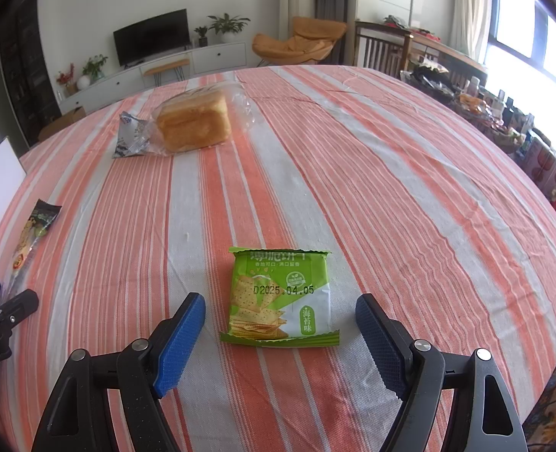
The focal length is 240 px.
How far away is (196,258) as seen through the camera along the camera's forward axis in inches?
5.48

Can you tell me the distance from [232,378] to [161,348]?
44mm

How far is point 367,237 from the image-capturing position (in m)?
0.15

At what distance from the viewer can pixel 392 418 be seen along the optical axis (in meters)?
0.08

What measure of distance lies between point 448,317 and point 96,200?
11.87 inches

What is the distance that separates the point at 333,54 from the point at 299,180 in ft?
8.34

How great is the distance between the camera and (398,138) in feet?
0.79

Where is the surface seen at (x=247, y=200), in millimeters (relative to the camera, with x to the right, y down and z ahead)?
(-23, -19, 171)

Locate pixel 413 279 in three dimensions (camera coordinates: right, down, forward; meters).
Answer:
(0.083, 0.032, 0.124)

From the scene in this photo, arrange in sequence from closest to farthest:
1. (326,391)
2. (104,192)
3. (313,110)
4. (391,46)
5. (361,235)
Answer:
(326,391), (361,235), (104,192), (313,110), (391,46)

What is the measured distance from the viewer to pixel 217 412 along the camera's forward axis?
82mm

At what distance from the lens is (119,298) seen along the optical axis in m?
0.12

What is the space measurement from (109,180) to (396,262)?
0.27m

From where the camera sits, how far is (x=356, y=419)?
0.08 metres

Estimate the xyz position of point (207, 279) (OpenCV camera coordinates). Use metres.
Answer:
(-0.041, 0.031, 0.130)

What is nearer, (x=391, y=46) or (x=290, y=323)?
(x=290, y=323)

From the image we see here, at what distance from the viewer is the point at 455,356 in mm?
59

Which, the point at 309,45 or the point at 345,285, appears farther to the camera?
the point at 309,45

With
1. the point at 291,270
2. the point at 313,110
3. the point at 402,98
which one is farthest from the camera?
the point at 402,98

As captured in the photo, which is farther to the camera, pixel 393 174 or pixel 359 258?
pixel 393 174

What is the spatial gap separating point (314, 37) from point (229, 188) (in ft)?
7.77

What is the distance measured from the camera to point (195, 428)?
75 mm

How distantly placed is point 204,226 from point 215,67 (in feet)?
8.90
